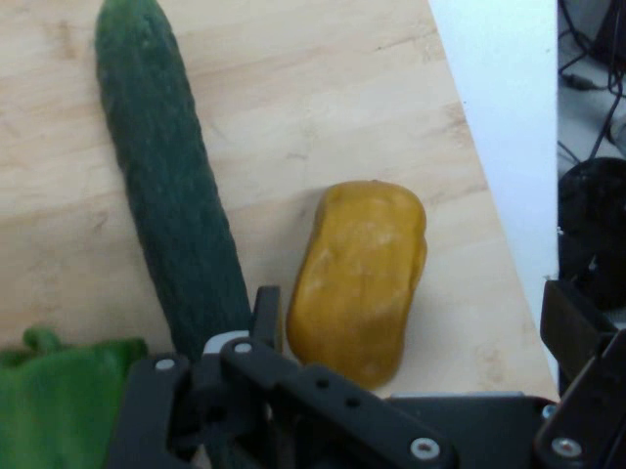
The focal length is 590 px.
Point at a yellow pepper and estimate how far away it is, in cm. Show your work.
Location: (360, 283)
Edges: (300, 267), (412, 294)
Apparent span = √((412 − 300)² + (294 − 267)²) = 115 px
Real span ≈ 4.8 cm
Depth = focal length × real span ÷ apparent span = 590 × 4.8 ÷ 115 = 24.6 cm
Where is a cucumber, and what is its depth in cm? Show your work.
Location: (167, 185)
Edges: (125, 187), (208, 163)
Apparent span = √((208 − 125)² + (187 − 163)²) = 86 px
Real span ≈ 3.7 cm
Depth = focal length × real span ÷ apparent span = 590 × 3.7 ÷ 86 = 25.4 cm
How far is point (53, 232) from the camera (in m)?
0.289
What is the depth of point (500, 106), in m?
0.328
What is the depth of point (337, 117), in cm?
30.5
